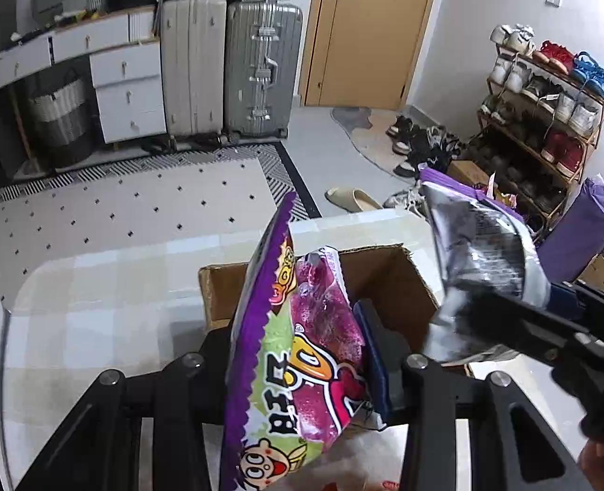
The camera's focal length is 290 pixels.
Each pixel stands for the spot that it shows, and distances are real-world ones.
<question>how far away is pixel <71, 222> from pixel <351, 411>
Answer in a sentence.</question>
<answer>That's roughly 5.4ft.</answer>
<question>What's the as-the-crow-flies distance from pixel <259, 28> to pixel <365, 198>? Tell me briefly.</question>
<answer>3.5ft</answer>
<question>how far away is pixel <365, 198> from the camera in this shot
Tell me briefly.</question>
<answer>Close to 4.7ft.</answer>
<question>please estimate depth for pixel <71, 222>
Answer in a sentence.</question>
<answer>The camera is 3.8ft from pixel <71, 222>.</answer>
